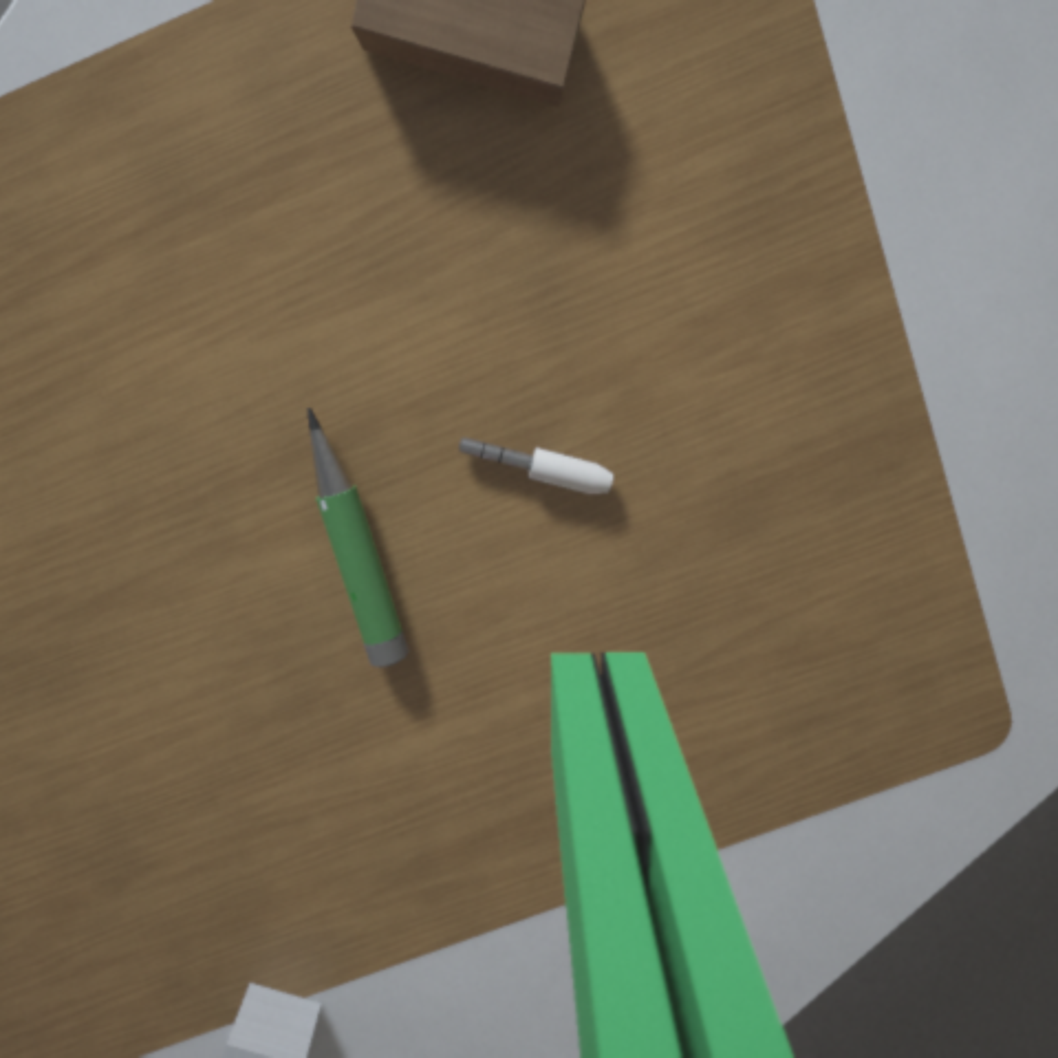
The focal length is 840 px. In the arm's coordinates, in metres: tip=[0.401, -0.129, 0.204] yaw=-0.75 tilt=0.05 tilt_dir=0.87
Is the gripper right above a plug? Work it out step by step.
Plug: at (545, 466)
Going straight down, the gripper lands at: (543, 468)
Offset right in the image: about 0.001 m
Offset up in the image: about 0.001 m
Image right, in the arm's axes = (cos(yaw), sin(yaw)) = (cos(-0.75), sin(-0.75)) = (0.732, -0.682)
Image up, in the arm's axes = (-sin(yaw), cos(yaw)) = (0.682, 0.732)
Move = offset right * image right + offset up * image up = 0.001 * (0.732, -0.682) + 0.001 * (0.682, 0.732) = (0.001, 0.000) m
Target = tip + move = (0.401, -0.129) + (0.001, 0.000) = (0.402, -0.129) m
Distance to move = sqrt(0.001^2 + 0.000^2) = 0.001 m
Lined up (within 0.02 m)? 0.001 < 0.02, so yes
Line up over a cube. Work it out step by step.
Cube: at (272, 1026)
Going straight down, the gripper lands at: (543, 468)
Offset right in the image: about -0.124 m
Offset up in the image: about -0.255 m
Image right, in the arm's axes = (cos(yaw), sin(yaw)) = (cos(-0.75), sin(-0.75)) = (0.732, -0.682)
Image up, in the arm's axes = (-sin(yaw), cos(yaw)) = (0.682, 0.732)
Move = offset right * image right + offset up * image up = -0.124 * (0.732, -0.682) + (-0.255) * (0.682, 0.732) = (-0.265, -0.102) m
Target = tip + move = (0.401, -0.129) + (-0.265, -0.102) = (0.136, -0.231) m
Distance to move = sqrt((-0.265)^2 + (-0.102)^2) = 0.284 m
Lined up before the move (within 0.02 m)? 0.284 >= 0.02, so no
